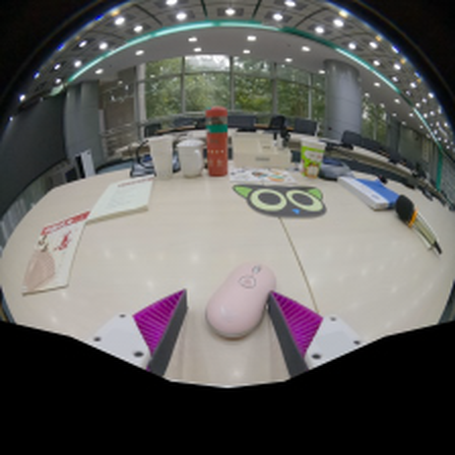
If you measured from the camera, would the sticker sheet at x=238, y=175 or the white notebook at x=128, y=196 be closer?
white notebook
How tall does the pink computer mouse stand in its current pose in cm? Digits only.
3.9
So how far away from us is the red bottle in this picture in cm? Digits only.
44.2
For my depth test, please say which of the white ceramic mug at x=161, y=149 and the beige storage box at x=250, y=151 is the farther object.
beige storage box
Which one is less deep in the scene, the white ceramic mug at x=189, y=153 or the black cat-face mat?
black cat-face mat
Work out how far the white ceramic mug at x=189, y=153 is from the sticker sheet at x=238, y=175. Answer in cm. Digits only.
16.8
